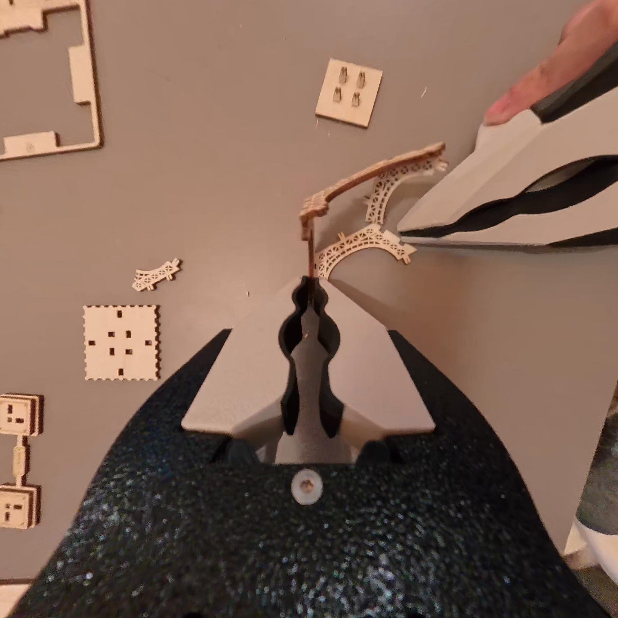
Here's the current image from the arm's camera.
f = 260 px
Is the spot at (444, 242) set back farther from the camera than the slotted square plate @ (121, 342)? Write 1 for yes and 0 for no.
0
how far away is the pegged square plate @ (349, 92) from the camera in this shot
No need to be exact.
0.15m
distance camera the spot at (116, 358)
No need to be exact.
0.16m
Estimate how far from the lens the punched-out sheet @ (83, 100) is. No need to be exact.
0.16m
Checking: how far is the grey table @ (207, 200) from my camera right now? No need to be exact.
0.16m
Would you say the small loose arch @ (156, 274) lies more than 0.07m from where the camera is? Write 1 for yes and 0 for no.
1
